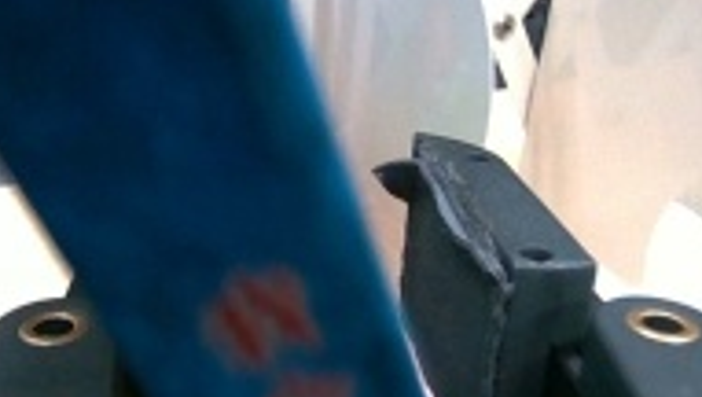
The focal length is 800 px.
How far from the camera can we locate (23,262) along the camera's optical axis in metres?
0.323

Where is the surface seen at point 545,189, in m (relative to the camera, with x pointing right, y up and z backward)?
(0.080, 0.004, -0.345)

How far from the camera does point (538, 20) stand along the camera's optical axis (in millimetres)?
328

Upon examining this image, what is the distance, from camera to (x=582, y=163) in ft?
1.054

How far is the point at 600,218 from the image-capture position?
31.9cm

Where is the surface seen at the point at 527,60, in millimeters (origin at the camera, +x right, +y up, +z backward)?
(69, 55, -331)

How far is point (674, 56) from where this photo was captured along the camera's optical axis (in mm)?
272

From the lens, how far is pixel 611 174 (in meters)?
0.308

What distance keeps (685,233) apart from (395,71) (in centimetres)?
18.6

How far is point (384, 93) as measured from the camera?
262mm

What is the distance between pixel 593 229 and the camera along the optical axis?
1.065 feet

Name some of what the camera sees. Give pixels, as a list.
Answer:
- blue book (218,152)
